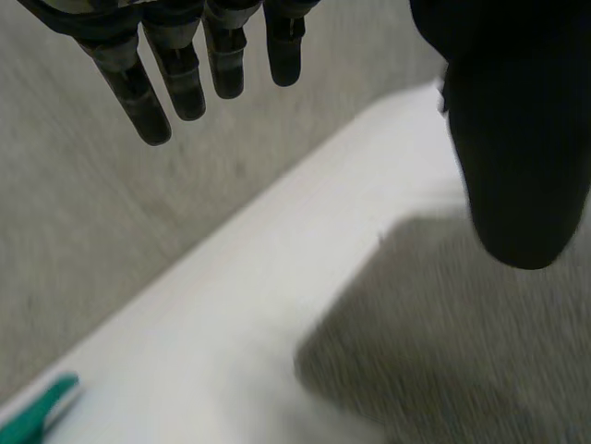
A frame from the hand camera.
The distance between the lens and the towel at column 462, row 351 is twenty-three centimetres.
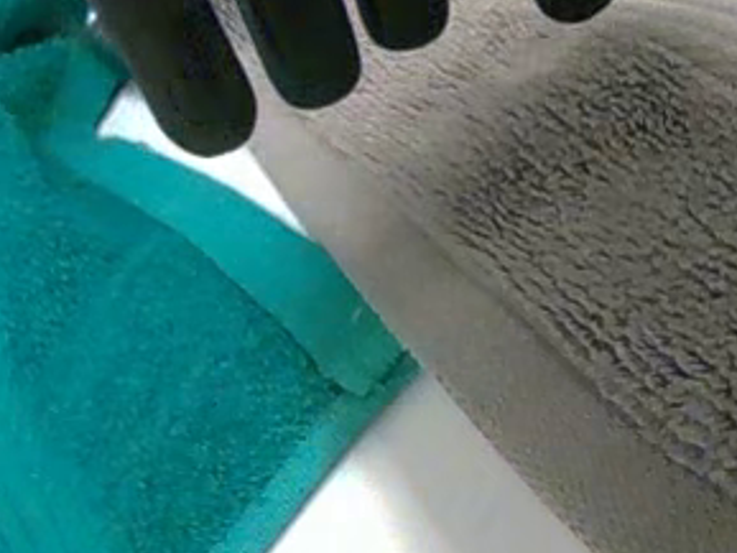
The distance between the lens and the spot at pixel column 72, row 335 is twenty-three centimetres.
